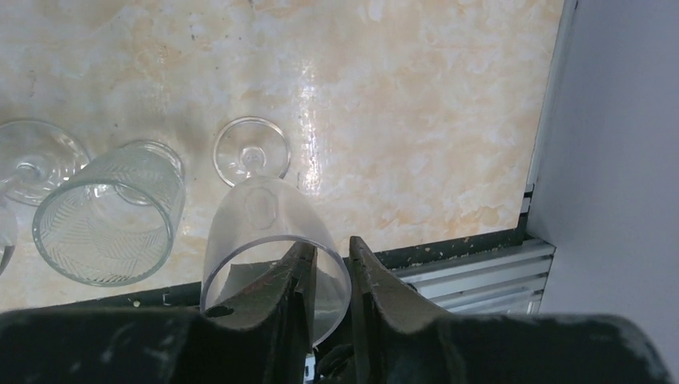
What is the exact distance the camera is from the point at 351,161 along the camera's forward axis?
1.126 ft

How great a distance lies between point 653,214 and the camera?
14.16 inches

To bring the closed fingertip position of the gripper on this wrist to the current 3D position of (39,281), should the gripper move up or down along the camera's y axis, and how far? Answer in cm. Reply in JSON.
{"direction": "down", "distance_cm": 5.5}

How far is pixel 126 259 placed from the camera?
0.665ft

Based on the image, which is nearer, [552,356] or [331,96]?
[552,356]

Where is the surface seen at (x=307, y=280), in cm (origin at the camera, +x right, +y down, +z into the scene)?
(-0.9, 2.3, 9.3)

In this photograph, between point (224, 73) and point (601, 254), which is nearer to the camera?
point (224, 73)

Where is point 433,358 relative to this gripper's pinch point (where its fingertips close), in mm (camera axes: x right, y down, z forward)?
(13, -5, -116)

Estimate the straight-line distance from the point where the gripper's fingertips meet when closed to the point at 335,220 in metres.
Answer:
0.213

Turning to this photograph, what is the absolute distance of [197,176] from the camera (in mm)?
304

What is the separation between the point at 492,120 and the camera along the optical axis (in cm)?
37.6

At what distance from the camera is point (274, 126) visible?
1.011ft

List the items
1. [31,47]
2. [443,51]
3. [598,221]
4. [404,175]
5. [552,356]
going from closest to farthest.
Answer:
[552,356] → [31,47] → [443,51] → [404,175] → [598,221]

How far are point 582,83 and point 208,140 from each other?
420mm

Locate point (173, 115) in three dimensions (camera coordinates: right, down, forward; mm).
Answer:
(-136, -64, 281)

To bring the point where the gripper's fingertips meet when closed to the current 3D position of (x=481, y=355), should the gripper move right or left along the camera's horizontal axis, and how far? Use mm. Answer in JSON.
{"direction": "right", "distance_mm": 17}

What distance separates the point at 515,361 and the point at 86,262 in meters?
0.229

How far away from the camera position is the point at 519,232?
47.5 centimetres

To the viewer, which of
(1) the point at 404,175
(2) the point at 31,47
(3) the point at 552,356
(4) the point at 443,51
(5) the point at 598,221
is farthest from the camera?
(5) the point at 598,221

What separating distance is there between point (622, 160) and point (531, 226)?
155mm

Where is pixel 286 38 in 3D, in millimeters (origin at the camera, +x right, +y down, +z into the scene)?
(-44, -129, 285)

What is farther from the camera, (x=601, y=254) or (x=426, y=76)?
(x=601, y=254)

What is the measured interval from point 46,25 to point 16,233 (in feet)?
0.541

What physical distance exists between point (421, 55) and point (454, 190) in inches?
6.07

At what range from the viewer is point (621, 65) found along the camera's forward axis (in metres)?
0.369

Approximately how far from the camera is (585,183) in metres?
0.423

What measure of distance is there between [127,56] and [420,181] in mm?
289
